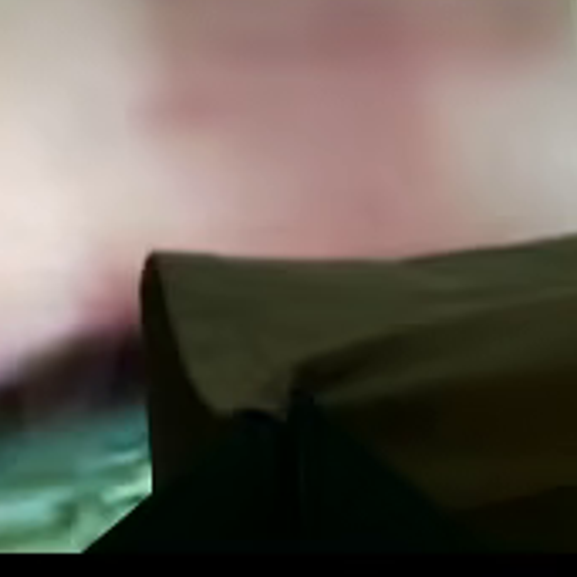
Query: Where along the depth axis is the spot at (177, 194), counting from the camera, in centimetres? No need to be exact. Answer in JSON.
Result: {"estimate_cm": 32}
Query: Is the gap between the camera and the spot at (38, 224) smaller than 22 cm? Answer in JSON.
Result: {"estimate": false}
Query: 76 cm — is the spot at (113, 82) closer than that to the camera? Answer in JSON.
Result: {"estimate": true}
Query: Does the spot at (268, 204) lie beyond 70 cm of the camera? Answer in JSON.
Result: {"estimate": false}
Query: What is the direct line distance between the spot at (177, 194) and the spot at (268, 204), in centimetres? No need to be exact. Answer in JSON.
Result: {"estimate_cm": 4}
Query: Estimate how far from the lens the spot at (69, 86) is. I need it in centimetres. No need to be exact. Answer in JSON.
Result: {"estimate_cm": 31}
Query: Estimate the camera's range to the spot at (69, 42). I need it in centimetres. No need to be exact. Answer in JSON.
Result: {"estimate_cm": 32}
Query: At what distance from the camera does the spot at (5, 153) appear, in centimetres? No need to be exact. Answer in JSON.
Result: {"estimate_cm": 30}
